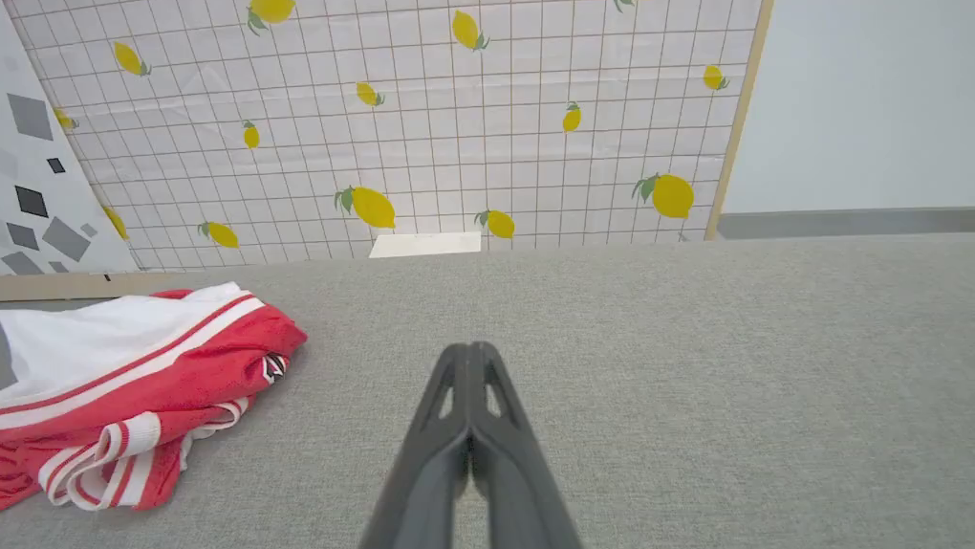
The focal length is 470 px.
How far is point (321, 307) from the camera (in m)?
0.380
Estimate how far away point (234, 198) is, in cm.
94.6
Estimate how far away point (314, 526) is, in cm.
22.6
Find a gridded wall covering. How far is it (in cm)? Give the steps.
Position in the image: (308, 124)
Edge pixels: (69, 132), (729, 132)
Size in pixels = 729 - 69 = 660 px
Physical size ≈ 123.3 cm
Distance from the camera = focal length · physical size / size in pixels = 470 · 123.3 / 660 = 87.8 cm
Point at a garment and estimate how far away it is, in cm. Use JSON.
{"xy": [142, 368], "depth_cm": 25.4}
